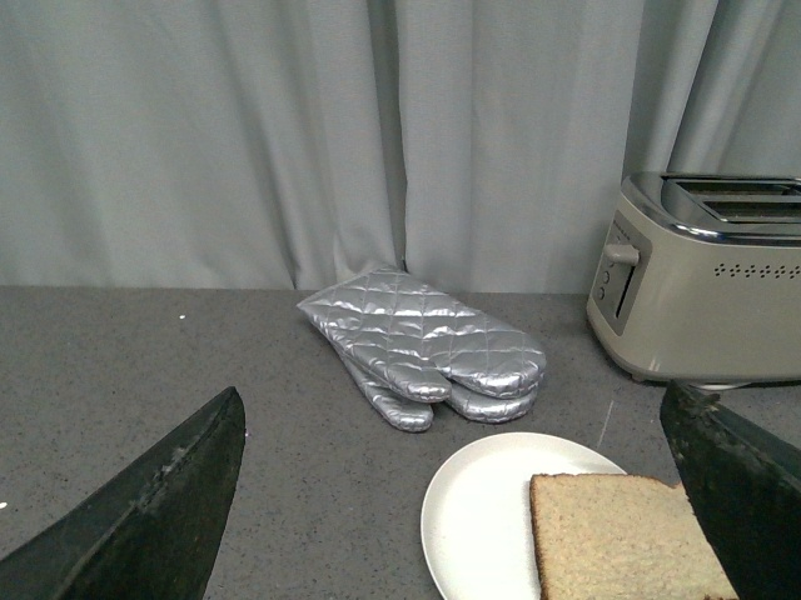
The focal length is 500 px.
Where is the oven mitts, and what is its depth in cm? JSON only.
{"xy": [426, 344], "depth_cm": 54.5}
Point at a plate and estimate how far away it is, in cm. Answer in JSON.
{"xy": [482, 519], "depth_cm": 40.0}
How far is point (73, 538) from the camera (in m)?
0.062
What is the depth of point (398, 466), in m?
0.443
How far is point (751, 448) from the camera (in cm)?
7.6
